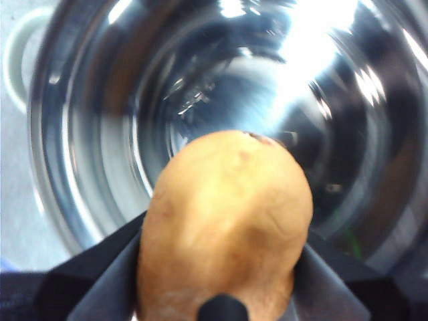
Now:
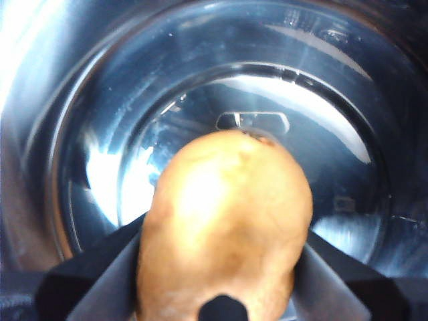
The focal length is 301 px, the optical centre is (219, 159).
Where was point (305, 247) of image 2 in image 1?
on the gripper
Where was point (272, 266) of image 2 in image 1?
moved
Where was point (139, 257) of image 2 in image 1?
on the gripper
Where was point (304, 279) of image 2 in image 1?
on the gripper
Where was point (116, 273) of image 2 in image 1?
on the gripper
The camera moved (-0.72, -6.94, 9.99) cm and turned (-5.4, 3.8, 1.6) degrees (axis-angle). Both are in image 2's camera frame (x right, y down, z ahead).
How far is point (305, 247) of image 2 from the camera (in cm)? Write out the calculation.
In image 1: it moves with the camera, so can't triangulate
Depth ≈ 9.6 cm
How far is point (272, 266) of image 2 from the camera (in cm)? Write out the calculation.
In image 1: it moved, so can't triangulate
Depth ≈ 8.2 cm
